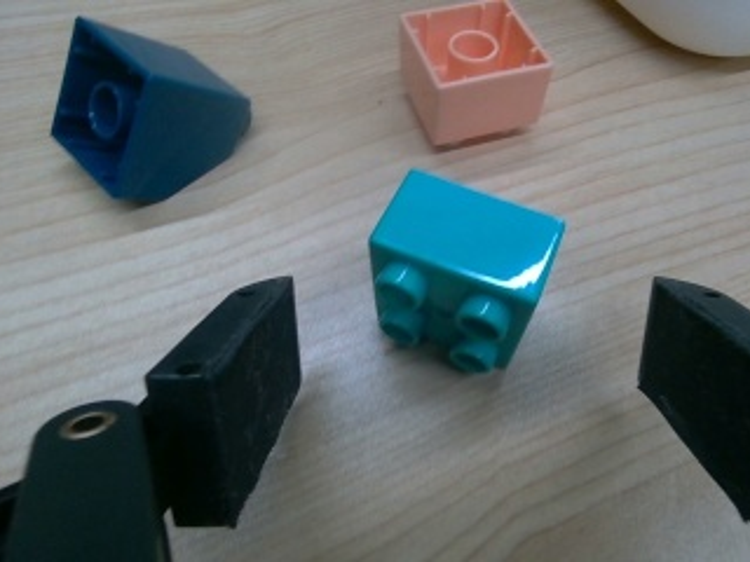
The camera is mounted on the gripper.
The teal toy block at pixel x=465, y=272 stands 0.032 meters high.
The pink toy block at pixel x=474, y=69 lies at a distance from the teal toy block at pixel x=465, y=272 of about 0.070 meters.
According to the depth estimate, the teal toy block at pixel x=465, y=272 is 0.088 meters from the camera.
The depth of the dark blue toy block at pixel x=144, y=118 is 0.115 meters.
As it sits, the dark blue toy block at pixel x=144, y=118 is 0.032 meters tall.
